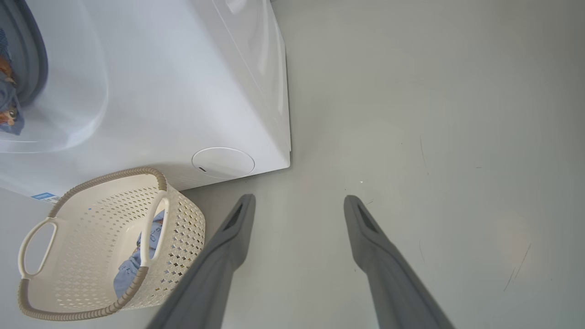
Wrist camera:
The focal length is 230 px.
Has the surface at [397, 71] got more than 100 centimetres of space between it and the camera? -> No
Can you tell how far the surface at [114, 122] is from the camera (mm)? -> 294 millimetres
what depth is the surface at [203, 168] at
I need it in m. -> 0.421 metres
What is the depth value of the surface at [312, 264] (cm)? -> 35.0 centimetres
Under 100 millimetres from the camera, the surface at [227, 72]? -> No
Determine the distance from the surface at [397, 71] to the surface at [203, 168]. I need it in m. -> 0.453 metres
